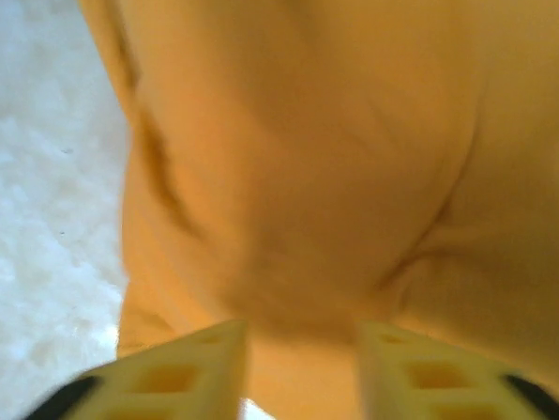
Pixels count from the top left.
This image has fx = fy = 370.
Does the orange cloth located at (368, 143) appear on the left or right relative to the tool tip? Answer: From what I can see, right.
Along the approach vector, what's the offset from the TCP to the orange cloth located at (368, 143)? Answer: Approx. 8.6 cm.
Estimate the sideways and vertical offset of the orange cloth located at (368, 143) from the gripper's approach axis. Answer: Move the gripper 2.9 cm right and 2.4 cm up.
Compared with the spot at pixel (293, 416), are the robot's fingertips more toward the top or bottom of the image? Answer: The robot's fingertips are closer to the top edge than the spot at pixel (293, 416).
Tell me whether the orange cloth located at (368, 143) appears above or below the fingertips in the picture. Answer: The orange cloth located at (368, 143) appears above the fingertips in the picture.
